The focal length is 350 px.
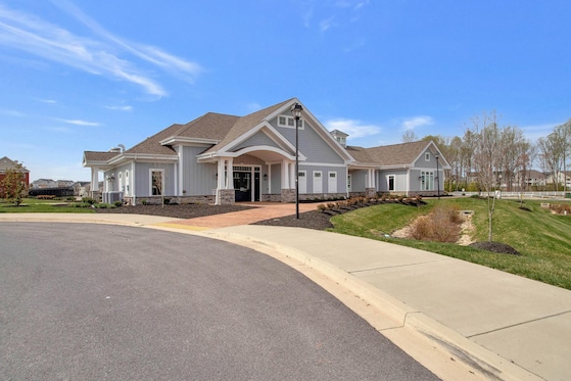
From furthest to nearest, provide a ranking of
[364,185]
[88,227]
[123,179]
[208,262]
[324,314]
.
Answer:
[364,185]
[123,179]
[88,227]
[208,262]
[324,314]

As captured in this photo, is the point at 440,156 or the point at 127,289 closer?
the point at 127,289

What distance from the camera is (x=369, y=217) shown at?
64.4 ft

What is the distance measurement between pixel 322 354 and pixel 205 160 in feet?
71.7

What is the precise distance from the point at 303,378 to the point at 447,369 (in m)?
1.40

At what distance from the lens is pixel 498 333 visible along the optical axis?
149 inches

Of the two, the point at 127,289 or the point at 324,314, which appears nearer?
the point at 324,314

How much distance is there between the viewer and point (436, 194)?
130ft

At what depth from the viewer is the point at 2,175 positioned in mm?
73092

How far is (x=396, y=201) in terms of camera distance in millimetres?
26450

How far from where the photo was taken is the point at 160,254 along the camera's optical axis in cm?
864

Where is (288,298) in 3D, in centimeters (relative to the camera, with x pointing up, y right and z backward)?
(-165, 5, -534)

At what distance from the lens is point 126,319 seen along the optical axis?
14.7 feet

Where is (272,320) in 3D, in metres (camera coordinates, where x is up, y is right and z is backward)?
(-1.66, -0.17, -4.48)

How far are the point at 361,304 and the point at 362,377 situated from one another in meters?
1.96

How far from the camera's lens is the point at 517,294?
5094 mm

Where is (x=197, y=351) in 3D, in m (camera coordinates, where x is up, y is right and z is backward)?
(-1.66, -0.90, -3.61)

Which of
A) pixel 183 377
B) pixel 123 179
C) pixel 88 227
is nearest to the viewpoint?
pixel 183 377

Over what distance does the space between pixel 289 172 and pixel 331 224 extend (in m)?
11.2

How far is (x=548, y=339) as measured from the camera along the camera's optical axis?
12.0 feet

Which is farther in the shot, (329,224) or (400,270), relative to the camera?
(329,224)

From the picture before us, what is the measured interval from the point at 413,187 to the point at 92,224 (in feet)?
102

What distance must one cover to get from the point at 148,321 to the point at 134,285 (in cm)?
179
